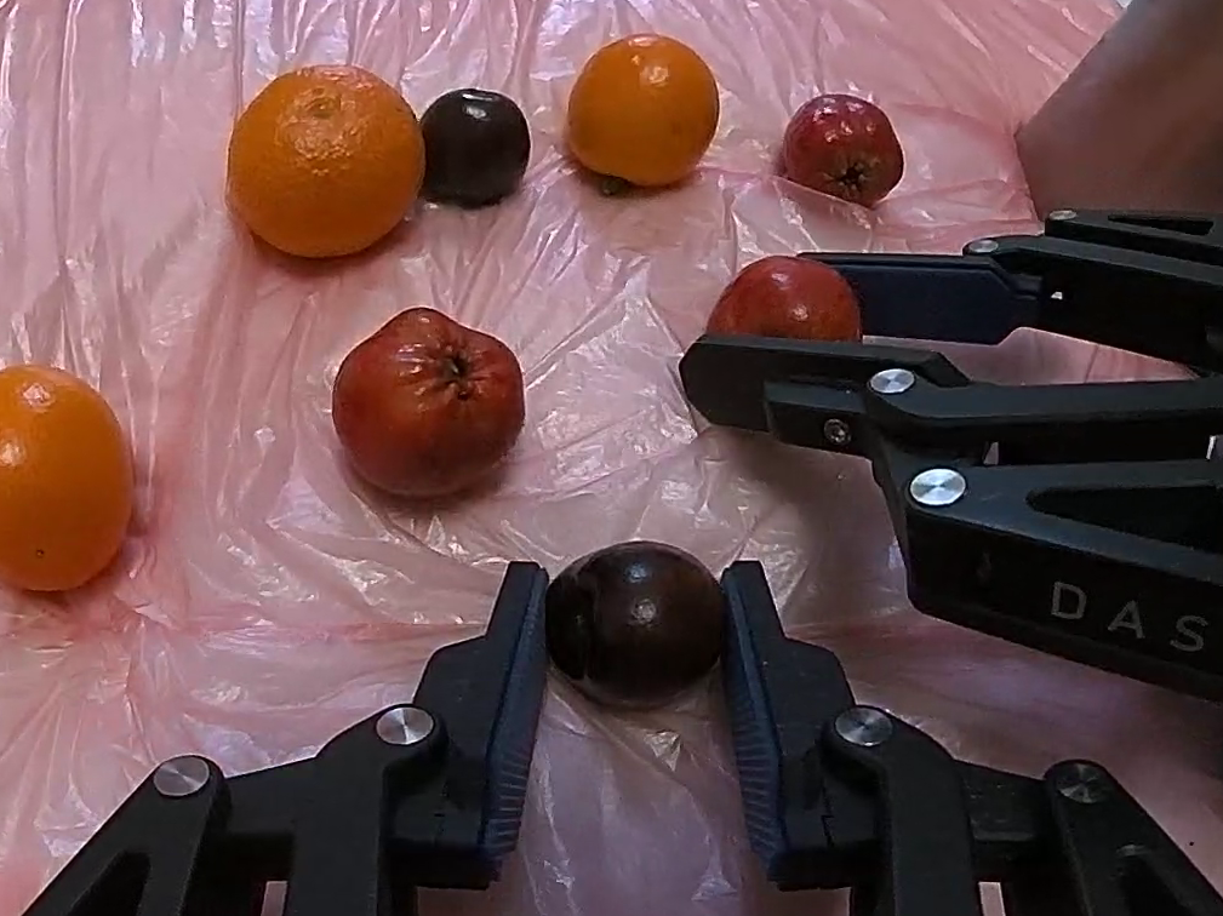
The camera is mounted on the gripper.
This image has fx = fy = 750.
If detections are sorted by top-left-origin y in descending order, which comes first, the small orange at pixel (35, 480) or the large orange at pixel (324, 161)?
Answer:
the small orange
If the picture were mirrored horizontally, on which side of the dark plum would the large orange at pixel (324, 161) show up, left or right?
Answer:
right
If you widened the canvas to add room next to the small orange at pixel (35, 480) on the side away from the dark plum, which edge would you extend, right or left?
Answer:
left
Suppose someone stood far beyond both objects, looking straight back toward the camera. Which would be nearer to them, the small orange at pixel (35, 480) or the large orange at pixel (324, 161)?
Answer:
the large orange
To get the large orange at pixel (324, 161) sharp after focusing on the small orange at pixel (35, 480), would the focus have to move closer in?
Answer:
no
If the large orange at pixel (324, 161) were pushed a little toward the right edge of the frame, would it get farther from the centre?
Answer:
no
